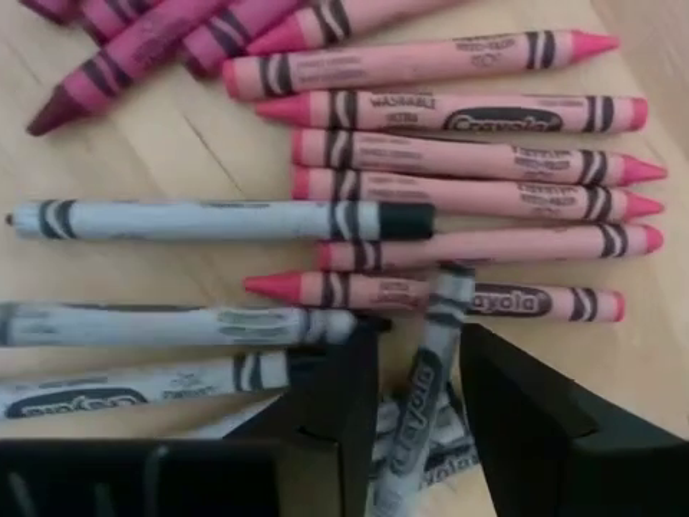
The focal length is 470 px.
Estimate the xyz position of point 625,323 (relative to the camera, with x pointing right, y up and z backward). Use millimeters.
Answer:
(74, -17, -117)

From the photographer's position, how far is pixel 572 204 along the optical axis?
108mm

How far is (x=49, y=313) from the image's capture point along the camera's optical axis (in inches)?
4.07

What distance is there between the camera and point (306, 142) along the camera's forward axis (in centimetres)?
10.4

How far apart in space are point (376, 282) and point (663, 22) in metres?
0.099

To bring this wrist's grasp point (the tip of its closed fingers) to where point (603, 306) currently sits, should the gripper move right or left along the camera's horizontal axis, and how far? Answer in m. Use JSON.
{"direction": "right", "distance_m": 0.046}

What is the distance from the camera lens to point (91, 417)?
114 mm

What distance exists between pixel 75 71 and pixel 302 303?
0.069m

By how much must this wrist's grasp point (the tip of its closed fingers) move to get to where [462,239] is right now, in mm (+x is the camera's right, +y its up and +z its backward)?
(9, 24, -1)

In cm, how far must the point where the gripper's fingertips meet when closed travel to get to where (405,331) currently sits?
0.7

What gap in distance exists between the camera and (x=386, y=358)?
11.4 centimetres

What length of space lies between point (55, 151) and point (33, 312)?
0.036 metres

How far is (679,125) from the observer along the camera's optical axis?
114 mm

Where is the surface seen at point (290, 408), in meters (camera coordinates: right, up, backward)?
(-0.007, -0.021, -0.065)

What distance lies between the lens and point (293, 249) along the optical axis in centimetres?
11.2

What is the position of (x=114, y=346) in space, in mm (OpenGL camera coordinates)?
(-54, -21, -113)

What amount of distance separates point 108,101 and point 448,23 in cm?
7.9

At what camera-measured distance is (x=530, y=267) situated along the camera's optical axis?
0.375 ft

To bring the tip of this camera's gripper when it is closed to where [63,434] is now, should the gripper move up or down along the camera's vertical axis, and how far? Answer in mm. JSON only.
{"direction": "down", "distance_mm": 22}

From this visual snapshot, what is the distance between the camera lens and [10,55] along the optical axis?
4.22 inches

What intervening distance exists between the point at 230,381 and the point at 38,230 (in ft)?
0.172
